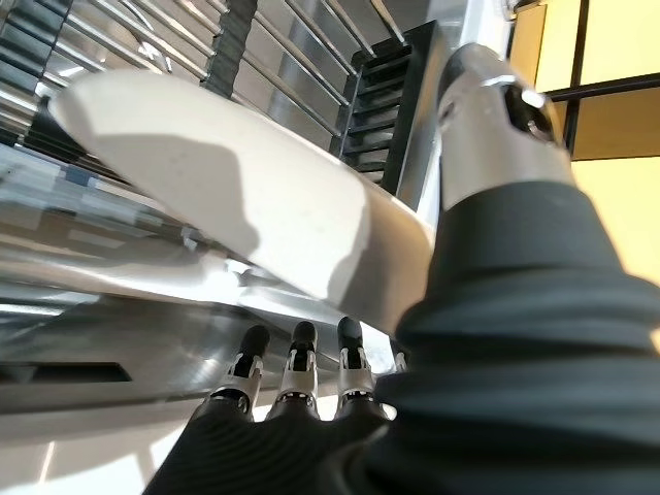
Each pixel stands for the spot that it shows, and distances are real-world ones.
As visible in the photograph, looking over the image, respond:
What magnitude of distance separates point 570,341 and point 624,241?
328 millimetres

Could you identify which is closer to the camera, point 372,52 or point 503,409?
point 503,409

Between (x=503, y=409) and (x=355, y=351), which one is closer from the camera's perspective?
(x=503, y=409)

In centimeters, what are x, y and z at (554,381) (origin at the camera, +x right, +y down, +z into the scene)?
(3.0, 1.7, 4.1)

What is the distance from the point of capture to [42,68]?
144 mm

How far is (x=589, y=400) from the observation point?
4.0cm

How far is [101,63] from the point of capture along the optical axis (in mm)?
163

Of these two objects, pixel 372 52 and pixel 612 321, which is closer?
pixel 612 321

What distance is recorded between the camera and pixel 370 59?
0.279m

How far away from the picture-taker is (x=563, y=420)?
0.040m

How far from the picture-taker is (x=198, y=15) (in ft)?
0.647

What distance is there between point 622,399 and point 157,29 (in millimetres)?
246

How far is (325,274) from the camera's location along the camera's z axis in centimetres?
7.6

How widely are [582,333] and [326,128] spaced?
0.888 ft

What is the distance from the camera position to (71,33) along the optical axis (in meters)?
0.152

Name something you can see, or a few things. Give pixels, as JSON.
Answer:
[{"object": "plate", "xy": [238, 197]}]

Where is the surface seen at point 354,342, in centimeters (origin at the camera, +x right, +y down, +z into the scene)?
(1.4, 3.9, 13.3)

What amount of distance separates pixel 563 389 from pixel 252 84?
0.256 m
